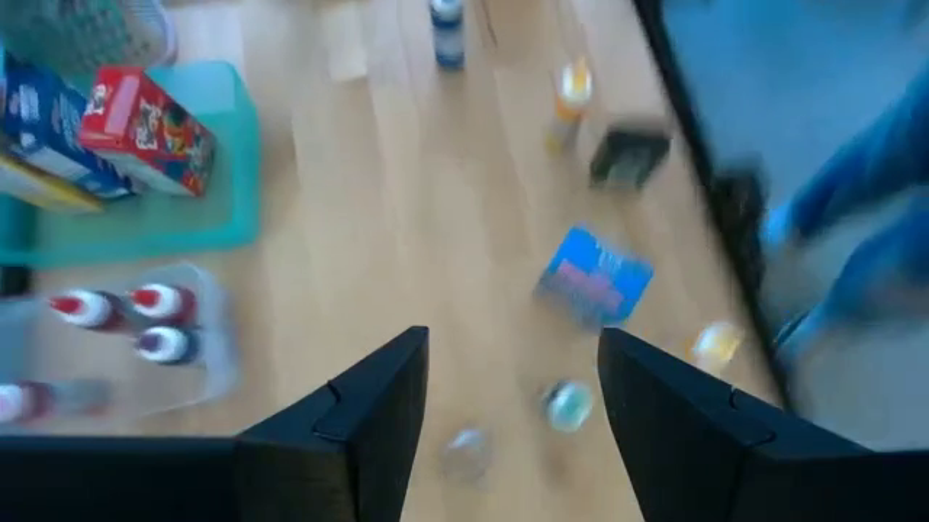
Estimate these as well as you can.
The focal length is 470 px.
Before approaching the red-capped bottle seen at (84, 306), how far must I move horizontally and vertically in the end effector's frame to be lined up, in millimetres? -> You'd move 327mm left and 107mm down.
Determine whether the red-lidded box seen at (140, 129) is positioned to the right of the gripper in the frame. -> no
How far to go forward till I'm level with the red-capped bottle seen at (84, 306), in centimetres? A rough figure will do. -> The red-capped bottle seen at (84, 306) is 25cm ahead.
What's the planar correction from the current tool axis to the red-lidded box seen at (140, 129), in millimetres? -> It's 297mm left and 29mm up.
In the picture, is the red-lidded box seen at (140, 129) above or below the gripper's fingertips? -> The red-lidded box seen at (140, 129) appears above the gripper's fingertips in the picture.
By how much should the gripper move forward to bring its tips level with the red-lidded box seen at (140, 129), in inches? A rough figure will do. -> The red-lidded box seen at (140, 129) is 13in ahead.
